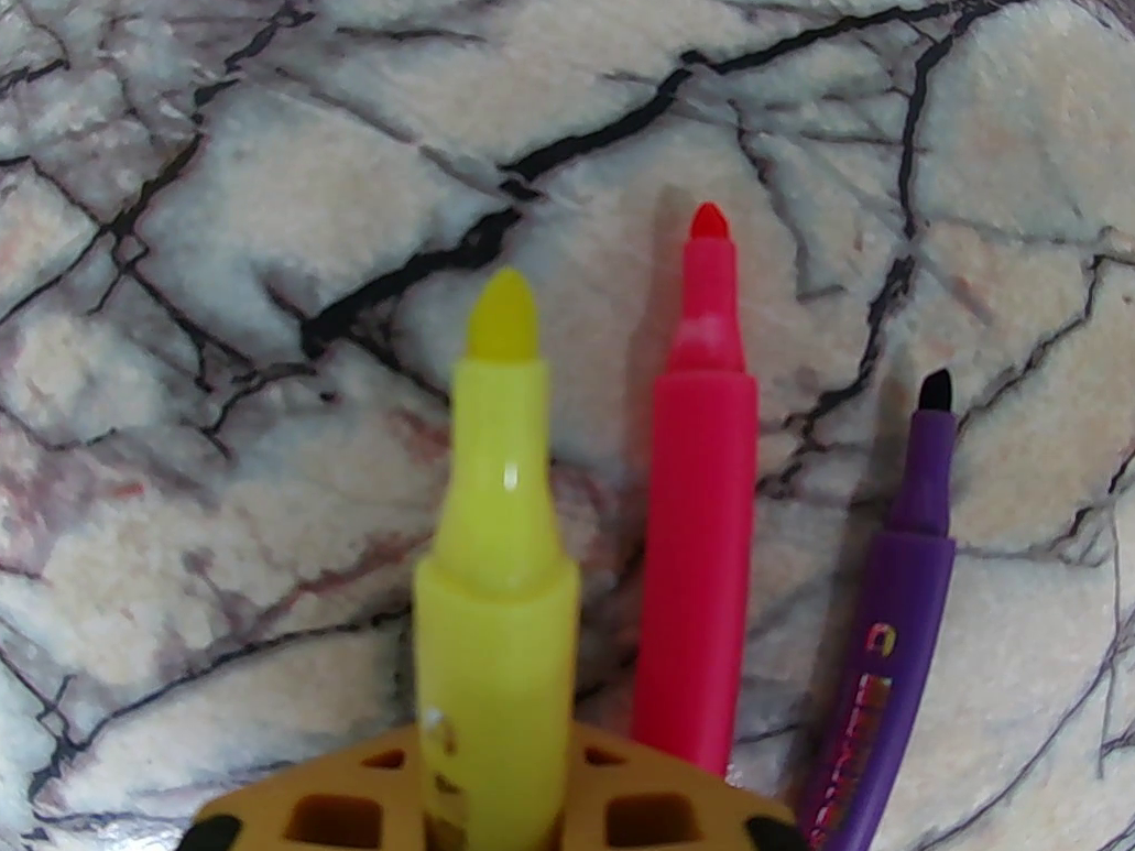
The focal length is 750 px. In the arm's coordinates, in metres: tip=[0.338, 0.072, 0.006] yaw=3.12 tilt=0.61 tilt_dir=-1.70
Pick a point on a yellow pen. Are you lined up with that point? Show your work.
Yellow pen: pixel (486, 802)
Going straight down, the gripper lands at: (513, 697)
Offset right in the picture: about -0.005 m
Offset up in the picture: about 0.001 m
Picture right, in the arm's axes = (cos(yaw), sin(yaw)) = (cos(3.12), sin(3.12)) = (-1.000, 0.022)
Picture up, in the arm's axes = (-sin(yaw), cos(yaw)) = (-0.022, -1.000)
Move = offset right * picture right + offset up * picture up = -0.005 * (-1.000, 0.022) + 0.001 * (-0.022, -1.000) = (0.005, -0.001) m
Target = tip + move = (0.338, 0.072) + (0.005, -0.001) = (0.343, 0.071) m
Length of the move = sqrt(0.005^2 + (-0.001)^2) = 0.005 m
Lined up (within 0.02 m)? 0.005 < 0.02, so yes
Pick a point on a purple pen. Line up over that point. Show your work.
Purple pen: pixel (912, 555)
Going straight down, the gripper lands at: (513, 697)
Offset right in the picture: about 0.060 m
Offset up in the picture: about 0.014 m
Picture right, in the arm's axes = (cos(yaw), sin(yaw)) = (cos(3.12), sin(3.12)) = (-1.000, 0.022)
Picture up, in the arm's axes = (-sin(yaw), cos(yaw)) = (-0.022, -1.000)
Move = offset right * picture right + offset up * picture up = 0.060 * (-1.000, 0.022) + 0.014 * (-0.022, -1.000) = (-0.060, -0.013) m
Target = tip + move = (0.338, 0.072) + (-0.060, -0.013) = (0.278, 0.059) m
Length of the move = sqrt((-0.060)^2 + (-0.013)^2) = 0.061 m
Lined up before the move (within 0.02 m)? 0.061 >= 0.02, so no
